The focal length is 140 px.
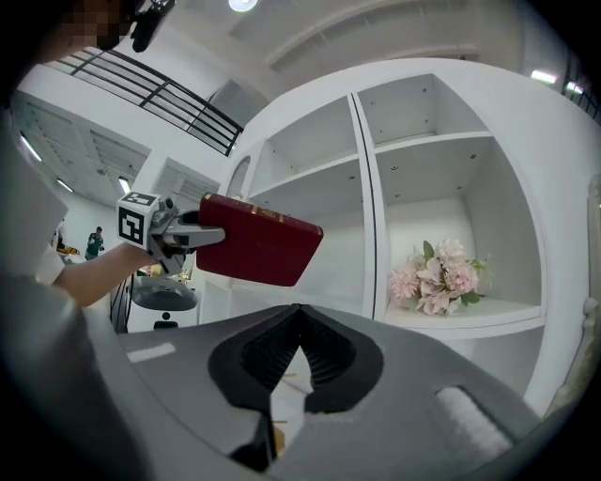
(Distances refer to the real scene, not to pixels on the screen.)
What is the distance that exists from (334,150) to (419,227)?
47.4cm

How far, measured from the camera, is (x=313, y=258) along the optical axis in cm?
53.8

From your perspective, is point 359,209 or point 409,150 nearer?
point 409,150

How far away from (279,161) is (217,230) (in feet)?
1.773

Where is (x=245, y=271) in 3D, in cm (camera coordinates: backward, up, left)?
(-26.1, -6.5, 10.7)

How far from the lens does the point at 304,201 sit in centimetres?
47.1

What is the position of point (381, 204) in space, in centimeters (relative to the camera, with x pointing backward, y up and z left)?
(-21.2, 5.5, -13.3)

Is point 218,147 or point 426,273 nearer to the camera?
point 426,273

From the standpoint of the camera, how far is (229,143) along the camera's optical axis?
6.310 ft

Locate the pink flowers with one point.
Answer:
[437,278]

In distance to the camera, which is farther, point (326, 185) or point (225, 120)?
point (225, 120)

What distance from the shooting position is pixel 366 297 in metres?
0.192

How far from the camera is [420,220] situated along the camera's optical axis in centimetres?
34.0

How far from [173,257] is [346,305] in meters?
0.468

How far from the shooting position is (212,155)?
1.584 meters

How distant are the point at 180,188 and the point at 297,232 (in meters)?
2.800

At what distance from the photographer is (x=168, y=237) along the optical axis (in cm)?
17.2

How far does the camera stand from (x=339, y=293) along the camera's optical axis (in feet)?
1.452
